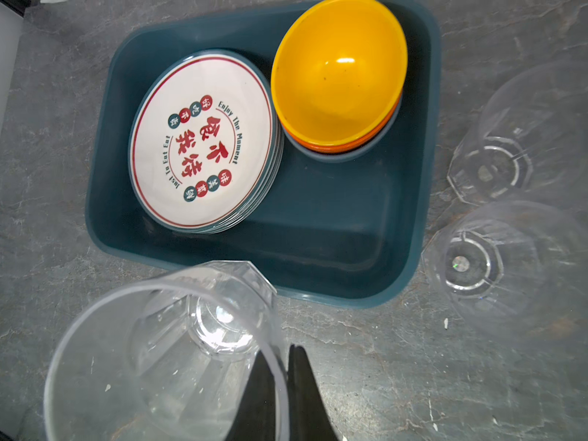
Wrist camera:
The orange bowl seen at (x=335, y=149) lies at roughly 8.7 inches from the camera.
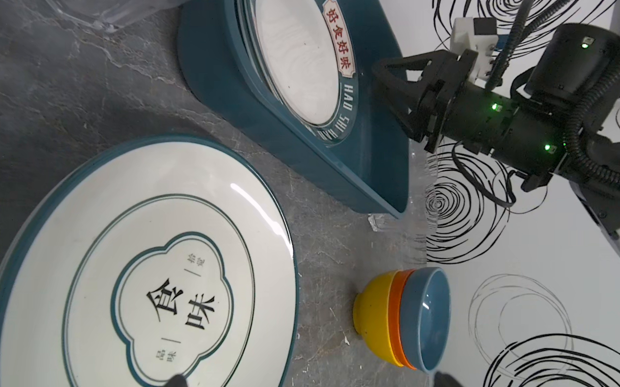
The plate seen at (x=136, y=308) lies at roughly 7.3 inches from the camera.
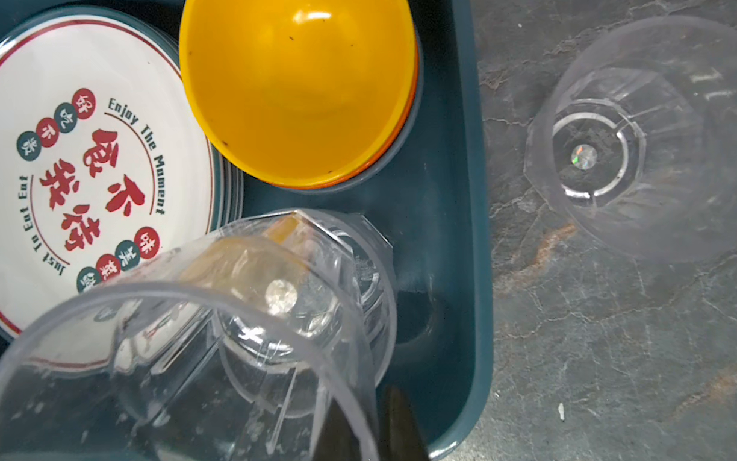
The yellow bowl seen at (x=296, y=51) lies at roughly 8.0 inches from the camera.
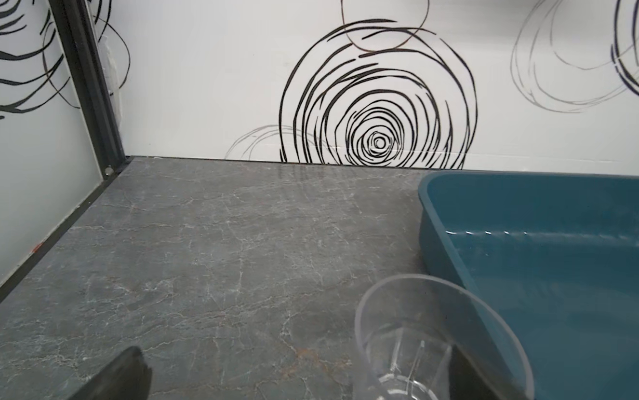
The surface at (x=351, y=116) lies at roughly 20.3 inches from the camera.
